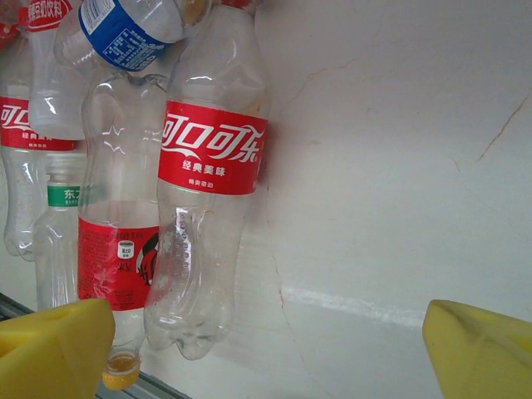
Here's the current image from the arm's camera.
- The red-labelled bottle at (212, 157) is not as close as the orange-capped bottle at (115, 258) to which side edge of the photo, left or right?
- left
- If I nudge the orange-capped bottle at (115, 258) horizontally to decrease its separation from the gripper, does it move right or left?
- right
